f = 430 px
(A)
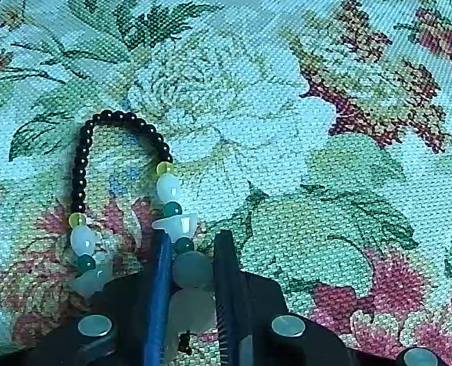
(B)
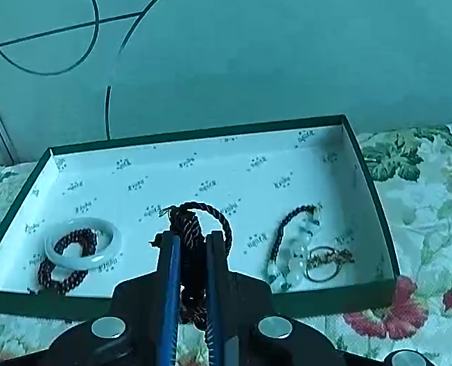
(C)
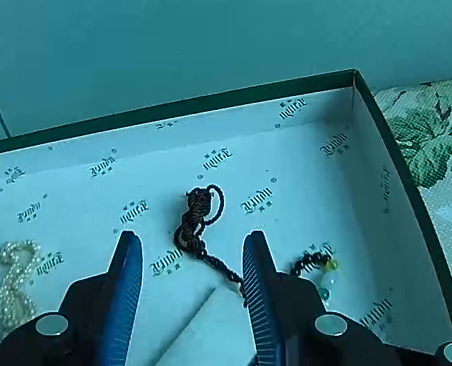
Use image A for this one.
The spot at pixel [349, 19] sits 0.201 m from the camera.
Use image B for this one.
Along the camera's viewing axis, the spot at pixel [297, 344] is 0.077 m out.
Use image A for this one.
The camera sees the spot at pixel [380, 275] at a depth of 0.132 m.
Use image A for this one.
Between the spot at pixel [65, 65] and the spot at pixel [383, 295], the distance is 0.154 m.
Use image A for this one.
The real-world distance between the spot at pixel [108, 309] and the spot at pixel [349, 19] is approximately 0.182 m.
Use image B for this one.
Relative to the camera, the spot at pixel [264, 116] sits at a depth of 0.495 m.
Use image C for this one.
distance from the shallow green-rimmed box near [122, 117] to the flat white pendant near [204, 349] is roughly 0.149 m
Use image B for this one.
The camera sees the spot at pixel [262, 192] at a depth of 0.401 m.
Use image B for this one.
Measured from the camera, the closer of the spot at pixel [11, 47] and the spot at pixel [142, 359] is the spot at pixel [142, 359].
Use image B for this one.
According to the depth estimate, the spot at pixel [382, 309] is 0.283 m from the camera.
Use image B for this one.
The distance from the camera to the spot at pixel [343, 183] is 0.393 m.
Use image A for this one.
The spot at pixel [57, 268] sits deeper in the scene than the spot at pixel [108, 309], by 0.038 m.
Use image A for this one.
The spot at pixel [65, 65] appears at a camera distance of 0.171 m.
